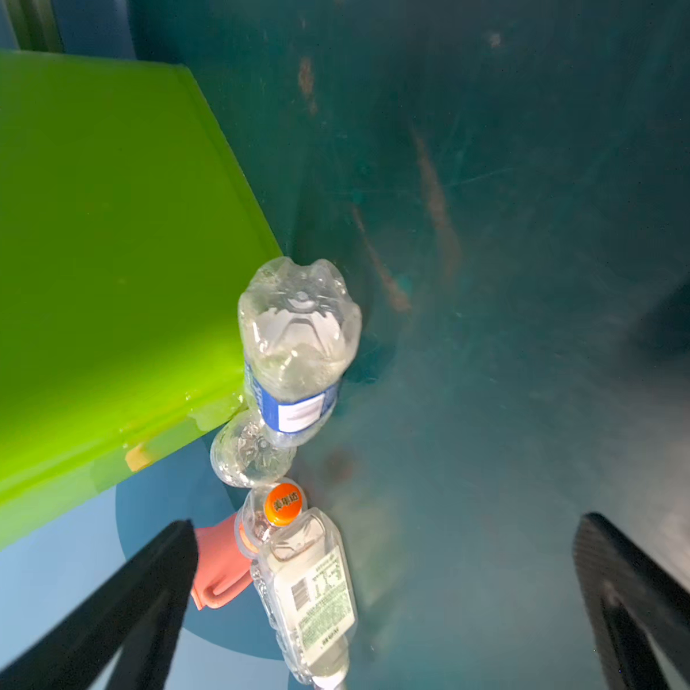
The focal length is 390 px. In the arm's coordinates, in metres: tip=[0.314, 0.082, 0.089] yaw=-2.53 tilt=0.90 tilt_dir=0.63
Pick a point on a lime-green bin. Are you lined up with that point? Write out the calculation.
Lime-green bin: pixel (46, 240)
Where the gripper would land, going straight down: (541, 398)
Offset right in the image ≈ -0.206 m
Offset up in the image ≈ 0.028 m
Image right, in the arm's axes = (cos(yaw), sin(yaw)) = (cos(-2.53), sin(-2.53)) = (-0.819, -0.574)
Image up, in the arm's axes = (-sin(yaw), cos(yaw)) = (0.574, -0.819)
Move = offset right × image right + offset up × image up = -0.206 × (-0.819, -0.574) + 0.028 × (0.574, -0.819) = (0.185, 0.095) m
New position = tip + move = (0.314, 0.082) + (0.185, 0.095) = (0.499, 0.177) m
Length of the move = √(0.185² + 0.095²) = 0.208 m
Lined up (within 0.02 m)? 0.208 ≥ 0.02, so no
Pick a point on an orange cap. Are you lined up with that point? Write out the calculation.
Orange cap: pixel (284, 499)
Where the gripper would land, going straight down: (541, 398)
Offset right in the image ≈ -0.179 m
Offset up in the image ≈ -0.201 m
Image right, in the arm's axes = (cos(yaw), sin(yaw)) = (cos(-2.53), sin(-2.53)) = (-0.819, -0.574)
Image up, in the arm's axes = (-sin(yaw), cos(yaw)) = (0.574, -0.819)
Move = offset right × image right + offset up × image up = -0.179 × (-0.819, -0.574) + (-0.201) × (0.574, -0.819) = (0.031, 0.267) m
New position = tip + move = (0.314, 0.082) + (0.031, 0.267) = (0.345, 0.349) m
Length of the move = √(0.031² + 0.267²) = 0.269 m
Lined up (within 0.02 m)? 0.269 ≥ 0.02, so no
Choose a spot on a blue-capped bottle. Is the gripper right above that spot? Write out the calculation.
Blue-capped bottle: pixel (299, 312)
Where the gripper would land, going straight down: (541, 398)
Offset right in the image ≈ -0.095 m
Offset up in the image ≈ 0.008 m
Image right, in the arm's axes = (cos(yaw), sin(yaw)) = (cos(-2.53), sin(-2.53)) = (-0.819, -0.574)
Image up, in the arm's axes = (-sin(yaw), cos(yaw)) = (0.574, -0.819)
Move = offset right × image right + offset up × image up = -0.095 × (-0.819, -0.574) + 0.008 × (0.574, -0.819) = (0.082, 0.048) m
New position = tip + move = (0.314, 0.082) + (0.082, 0.048) = (0.396, 0.130) m
Length of the move = √(0.082² + 0.048²) = 0.095 m
Lined up (within 0.02 m)? 0.095 ≥ 0.02, so no
